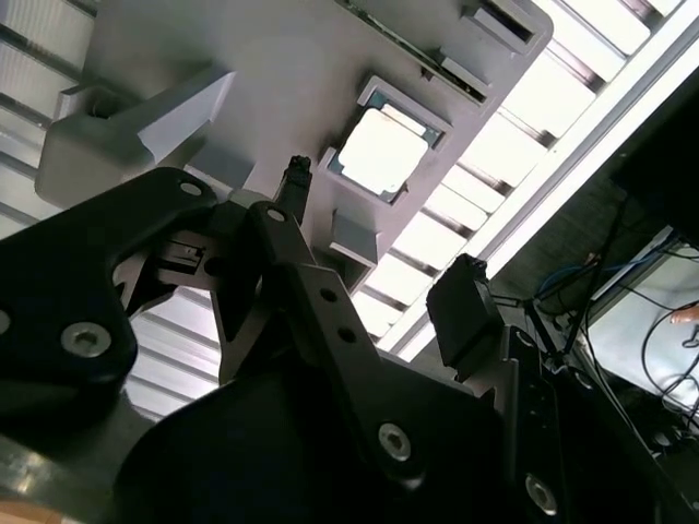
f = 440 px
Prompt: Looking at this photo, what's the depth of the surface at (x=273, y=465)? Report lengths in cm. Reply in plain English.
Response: The surface at (x=273, y=465) appears at a camera distance of 6.0 cm.

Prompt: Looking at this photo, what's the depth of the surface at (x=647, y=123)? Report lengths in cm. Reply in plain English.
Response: The surface at (x=647, y=123) appears at a camera distance of 108.5 cm.

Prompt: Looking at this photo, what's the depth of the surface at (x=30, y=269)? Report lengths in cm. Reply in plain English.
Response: The surface at (x=30, y=269) appears at a camera distance of 6.6 cm.

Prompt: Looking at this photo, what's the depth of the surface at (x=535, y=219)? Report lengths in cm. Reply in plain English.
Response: The surface at (x=535, y=219) appears at a camera distance of 30.2 cm.

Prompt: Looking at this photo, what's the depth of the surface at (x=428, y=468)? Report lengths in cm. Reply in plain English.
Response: The surface at (x=428, y=468) appears at a camera distance of 6.4 cm.

